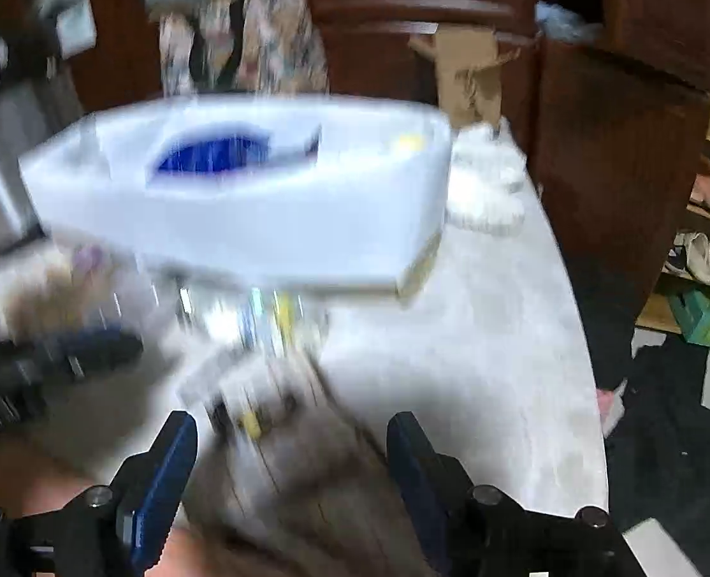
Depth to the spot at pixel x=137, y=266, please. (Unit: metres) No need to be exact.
0.23 metres.
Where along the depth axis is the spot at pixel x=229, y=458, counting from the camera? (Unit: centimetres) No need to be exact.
17 centimetres.
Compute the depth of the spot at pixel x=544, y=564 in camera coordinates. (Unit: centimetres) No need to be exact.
6 centimetres.
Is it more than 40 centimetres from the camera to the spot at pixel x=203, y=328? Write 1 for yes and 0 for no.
0
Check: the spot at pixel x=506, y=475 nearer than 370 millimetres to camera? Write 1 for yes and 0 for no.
1
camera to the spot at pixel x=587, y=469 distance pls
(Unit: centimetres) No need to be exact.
16 centimetres.
